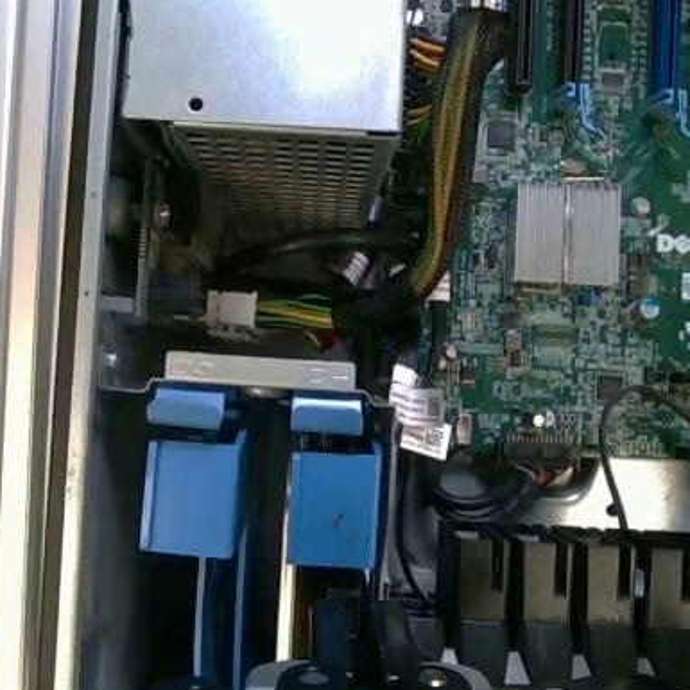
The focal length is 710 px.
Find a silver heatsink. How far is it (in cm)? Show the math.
Position in the image: (565, 232)
Edge pixels: (513, 232), (619, 232)
Size in pixels = 619 - 513 = 106 px
True size ≈ 4.3 cm
Distance = focal length × true size / size in pixels = 710 × 4.3 / 106 = 28.8 cm
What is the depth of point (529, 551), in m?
0.221
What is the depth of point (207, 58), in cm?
15.6
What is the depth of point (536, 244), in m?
0.291
